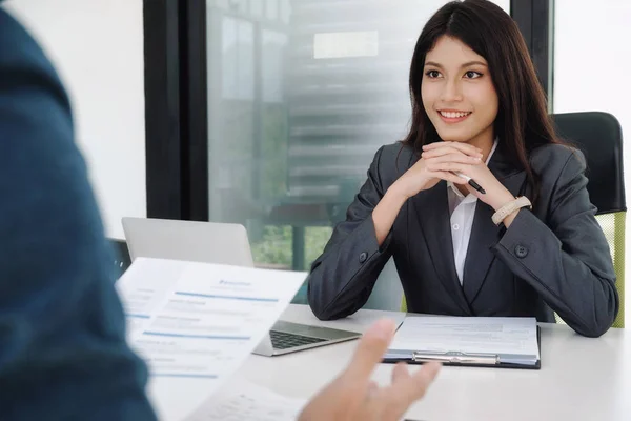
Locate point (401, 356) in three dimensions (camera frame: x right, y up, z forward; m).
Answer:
(0.15, -0.25, 1.31)

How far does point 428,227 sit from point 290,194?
53.2 inches

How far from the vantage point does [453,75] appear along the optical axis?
74.5 inches

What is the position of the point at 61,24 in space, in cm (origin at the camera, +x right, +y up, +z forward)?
(-112, 82, 340)

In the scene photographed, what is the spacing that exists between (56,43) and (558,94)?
2.16 metres

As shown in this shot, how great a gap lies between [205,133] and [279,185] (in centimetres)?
41

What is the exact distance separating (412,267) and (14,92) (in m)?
1.65

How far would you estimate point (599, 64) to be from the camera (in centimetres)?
265

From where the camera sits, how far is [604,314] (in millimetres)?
1568

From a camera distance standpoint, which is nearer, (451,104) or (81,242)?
(81,242)

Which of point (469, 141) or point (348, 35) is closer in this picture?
point (469, 141)

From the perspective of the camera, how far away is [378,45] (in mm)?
3006

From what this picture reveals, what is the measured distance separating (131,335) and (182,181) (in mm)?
2475

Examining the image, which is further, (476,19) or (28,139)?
(476,19)

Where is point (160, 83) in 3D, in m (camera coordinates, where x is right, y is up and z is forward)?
(-0.65, 0.53, 3.22)

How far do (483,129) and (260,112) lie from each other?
4.77 ft

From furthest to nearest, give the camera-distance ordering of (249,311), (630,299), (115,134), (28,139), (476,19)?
(115,134), (630,299), (476,19), (249,311), (28,139)

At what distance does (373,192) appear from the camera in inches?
79.7

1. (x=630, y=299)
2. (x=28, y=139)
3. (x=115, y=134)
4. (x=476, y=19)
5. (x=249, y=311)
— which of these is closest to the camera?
(x=28, y=139)

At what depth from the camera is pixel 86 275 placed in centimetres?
31

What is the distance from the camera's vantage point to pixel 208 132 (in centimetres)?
334

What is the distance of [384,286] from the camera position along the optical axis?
3000 mm

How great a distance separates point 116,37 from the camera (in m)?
3.31
